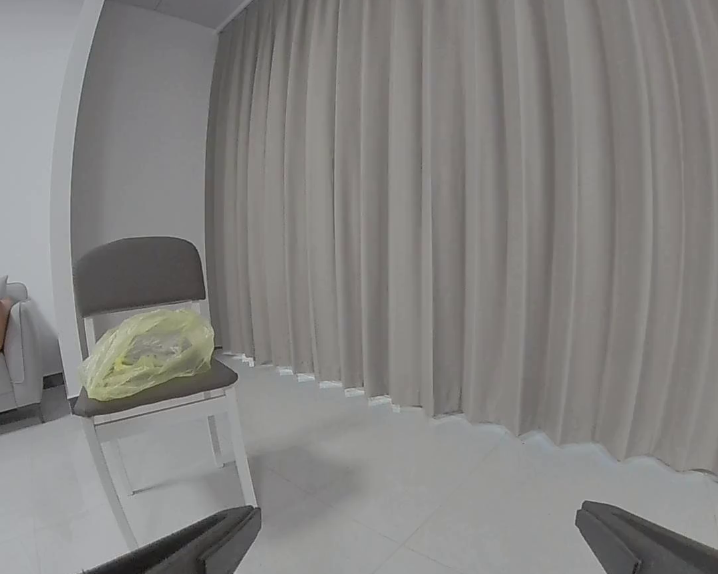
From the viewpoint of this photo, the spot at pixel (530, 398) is 1.2 m away.
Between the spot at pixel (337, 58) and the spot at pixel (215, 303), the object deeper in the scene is the spot at pixel (215, 303).
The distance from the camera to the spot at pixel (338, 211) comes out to 1.8 m.
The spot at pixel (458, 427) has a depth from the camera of 1.3 m.
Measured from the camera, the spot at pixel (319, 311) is 2.0 m away.
